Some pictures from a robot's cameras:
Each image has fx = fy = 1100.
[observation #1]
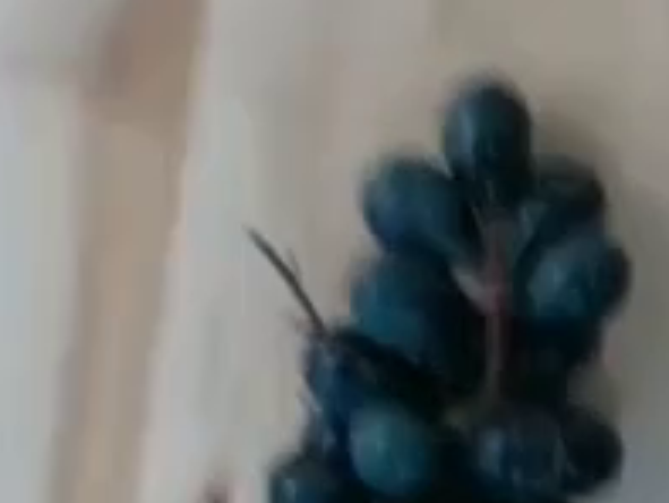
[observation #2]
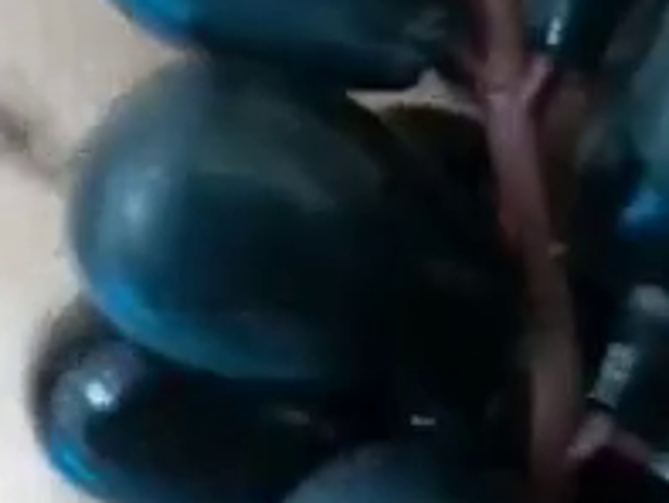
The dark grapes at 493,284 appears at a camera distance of 68 mm.
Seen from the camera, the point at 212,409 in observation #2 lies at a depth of 72 mm.
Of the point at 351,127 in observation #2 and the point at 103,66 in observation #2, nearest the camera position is the point at 351,127 in observation #2.
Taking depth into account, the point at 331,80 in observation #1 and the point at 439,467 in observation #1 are 78 mm apart.
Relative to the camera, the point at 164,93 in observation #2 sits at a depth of 63 mm.
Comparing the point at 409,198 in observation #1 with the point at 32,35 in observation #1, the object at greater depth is the point at 32,35 in observation #1.
